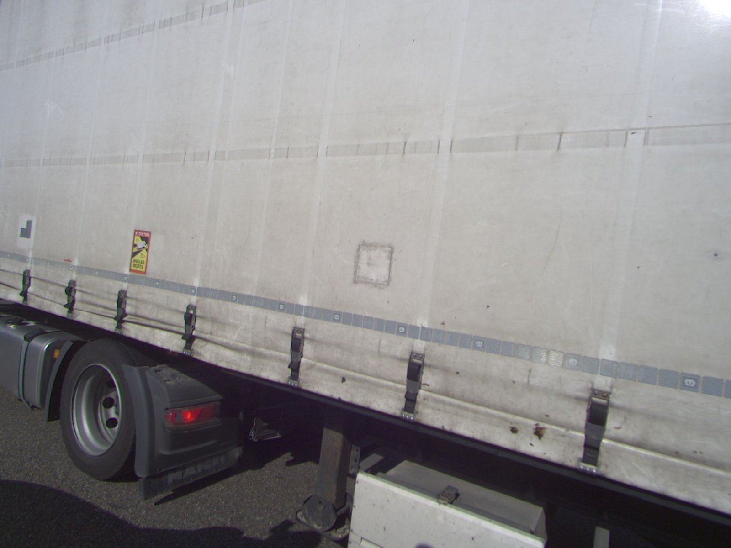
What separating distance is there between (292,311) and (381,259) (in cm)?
49

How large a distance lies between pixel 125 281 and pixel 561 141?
258 cm

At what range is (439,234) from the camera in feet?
6.09

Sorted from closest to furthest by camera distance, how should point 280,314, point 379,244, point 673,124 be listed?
point 673,124 < point 379,244 < point 280,314

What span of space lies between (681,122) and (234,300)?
6.41 feet

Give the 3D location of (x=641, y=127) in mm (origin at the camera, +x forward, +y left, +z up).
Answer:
(1373, -823, 419)

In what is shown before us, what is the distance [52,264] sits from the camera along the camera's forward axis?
334 centimetres

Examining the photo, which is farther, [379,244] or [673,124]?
[379,244]

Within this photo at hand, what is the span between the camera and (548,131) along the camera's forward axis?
1.52 metres

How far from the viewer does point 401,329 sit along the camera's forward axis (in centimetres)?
205

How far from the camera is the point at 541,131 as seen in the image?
1532mm

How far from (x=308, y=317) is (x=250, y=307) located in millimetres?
381

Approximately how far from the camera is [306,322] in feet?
7.25

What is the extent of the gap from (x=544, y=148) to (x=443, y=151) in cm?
37

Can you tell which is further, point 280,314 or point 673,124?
point 280,314

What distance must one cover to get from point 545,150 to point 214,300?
1.75 meters

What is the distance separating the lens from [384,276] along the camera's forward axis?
1.95 meters

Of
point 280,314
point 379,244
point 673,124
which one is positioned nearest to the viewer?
point 673,124

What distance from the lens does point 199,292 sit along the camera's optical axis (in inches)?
110

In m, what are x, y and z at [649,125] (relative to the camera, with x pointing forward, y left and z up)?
(1.37, -0.84, 0.42)

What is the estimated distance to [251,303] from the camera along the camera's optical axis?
2.20m

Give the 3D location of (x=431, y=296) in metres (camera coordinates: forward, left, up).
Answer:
(1.80, -0.26, -0.09)

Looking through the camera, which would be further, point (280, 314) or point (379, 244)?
point (280, 314)
